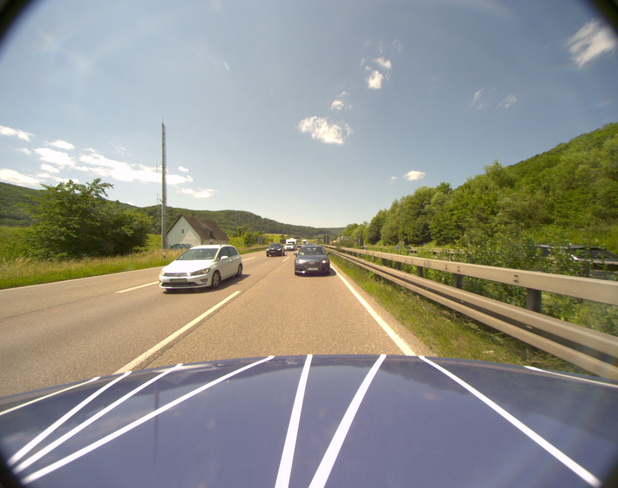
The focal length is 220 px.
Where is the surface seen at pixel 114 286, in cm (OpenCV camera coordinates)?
(-841, 172, 933)

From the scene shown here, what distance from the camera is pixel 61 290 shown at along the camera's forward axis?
8.96 m

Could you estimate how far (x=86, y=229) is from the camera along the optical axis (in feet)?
63.6

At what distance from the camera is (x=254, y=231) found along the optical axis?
205 feet

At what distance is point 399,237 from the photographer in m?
61.0

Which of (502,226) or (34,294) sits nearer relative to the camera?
(34,294)

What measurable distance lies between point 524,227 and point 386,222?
171ft

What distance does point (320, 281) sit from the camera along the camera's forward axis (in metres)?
9.44

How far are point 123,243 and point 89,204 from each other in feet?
15.1

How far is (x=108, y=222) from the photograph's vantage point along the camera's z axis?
2235 centimetres

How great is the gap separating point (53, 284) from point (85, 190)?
45.8 ft

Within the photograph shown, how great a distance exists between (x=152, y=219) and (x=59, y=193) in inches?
454

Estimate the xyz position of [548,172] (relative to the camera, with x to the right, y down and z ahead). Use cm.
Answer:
(2895, -892, 2631)

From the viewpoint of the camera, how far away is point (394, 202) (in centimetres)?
7454

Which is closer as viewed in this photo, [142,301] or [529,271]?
[529,271]

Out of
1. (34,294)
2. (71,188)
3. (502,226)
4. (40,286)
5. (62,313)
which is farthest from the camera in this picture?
(502,226)

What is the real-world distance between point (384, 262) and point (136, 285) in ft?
33.8

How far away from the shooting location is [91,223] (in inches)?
758

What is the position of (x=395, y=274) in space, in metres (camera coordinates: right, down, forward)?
(2.61, 0.87, 6.60)

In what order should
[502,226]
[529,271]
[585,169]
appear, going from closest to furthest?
[529,271]
[585,169]
[502,226]

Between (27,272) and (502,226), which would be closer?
(27,272)

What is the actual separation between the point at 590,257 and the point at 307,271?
7.70 meters

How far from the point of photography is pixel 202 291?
705 cm
